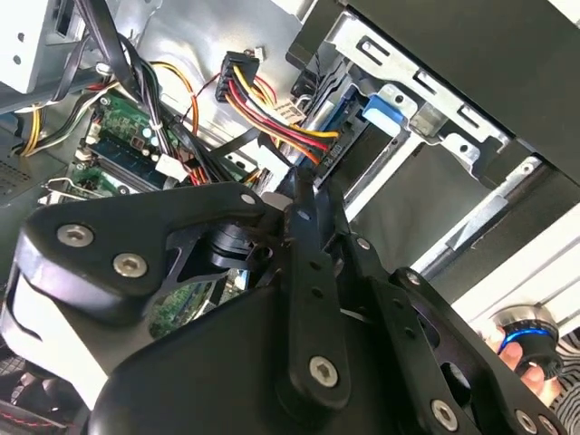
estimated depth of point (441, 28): 120 millimetres
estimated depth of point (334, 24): 127 millimetres
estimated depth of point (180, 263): 102 millimetres
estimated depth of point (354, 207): 176 millimetres
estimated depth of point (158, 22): 285 millimetres
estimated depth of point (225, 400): 58 millimetres
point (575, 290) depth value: 374 millimetres
